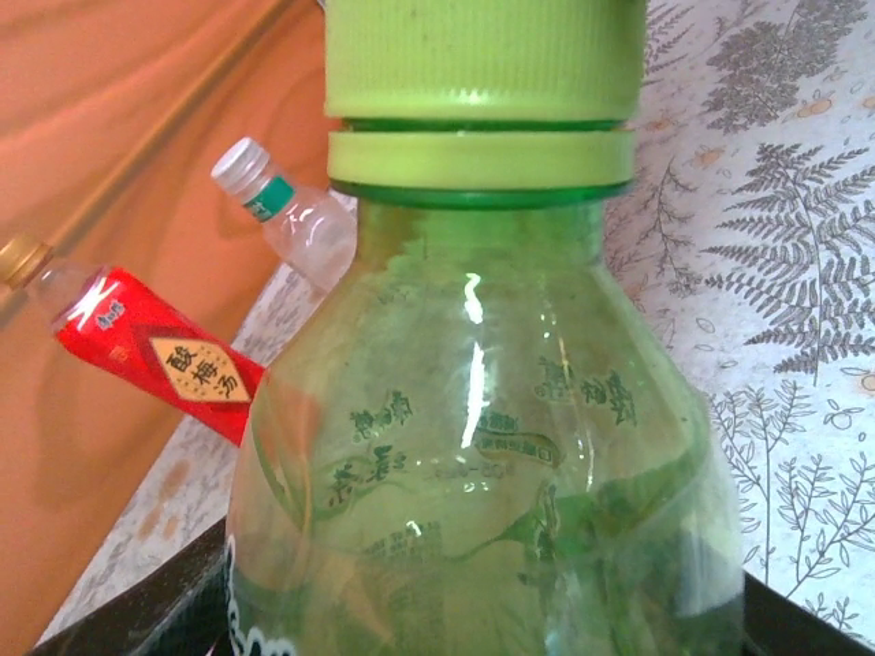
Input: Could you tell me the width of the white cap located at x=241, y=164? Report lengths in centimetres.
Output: Approximately 3.9 cm.
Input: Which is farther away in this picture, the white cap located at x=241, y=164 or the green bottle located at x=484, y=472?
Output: The white cap.
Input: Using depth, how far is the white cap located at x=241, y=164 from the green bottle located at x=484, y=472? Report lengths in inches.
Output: Approximately 13.6 in.
